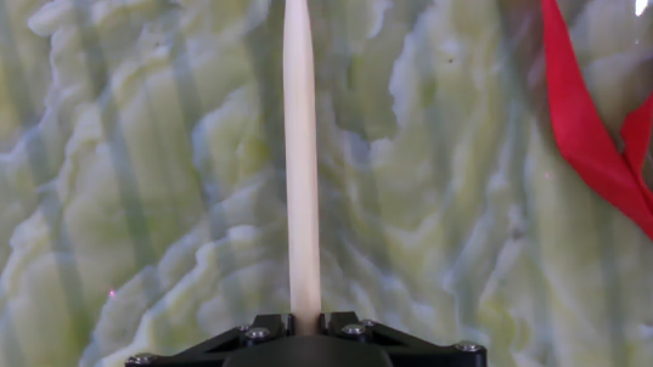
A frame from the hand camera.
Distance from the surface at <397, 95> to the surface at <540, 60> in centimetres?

7.3 cm.

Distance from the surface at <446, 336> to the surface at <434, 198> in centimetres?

7.5 cm.

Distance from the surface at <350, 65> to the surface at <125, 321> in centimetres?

17.5 cm.

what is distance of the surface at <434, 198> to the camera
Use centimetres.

28.4 cm.

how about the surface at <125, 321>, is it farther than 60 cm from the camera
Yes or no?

No.

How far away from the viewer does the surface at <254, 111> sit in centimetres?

27.2 cm.

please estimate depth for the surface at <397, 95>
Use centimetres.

27.6 cm.

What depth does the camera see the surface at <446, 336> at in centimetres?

29.5 cm.

